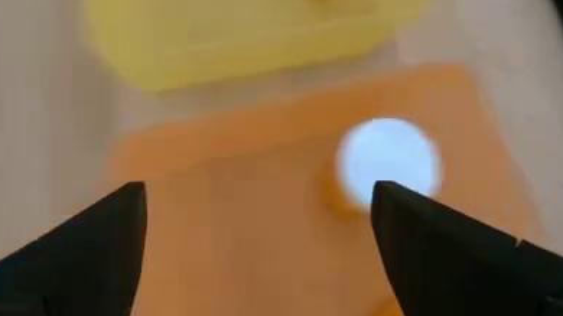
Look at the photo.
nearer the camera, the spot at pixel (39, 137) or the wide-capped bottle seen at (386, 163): wide-capped bottle seen at (386, 163)
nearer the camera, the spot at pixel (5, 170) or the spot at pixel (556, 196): spot at pixel (5, 170)
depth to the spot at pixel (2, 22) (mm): 280
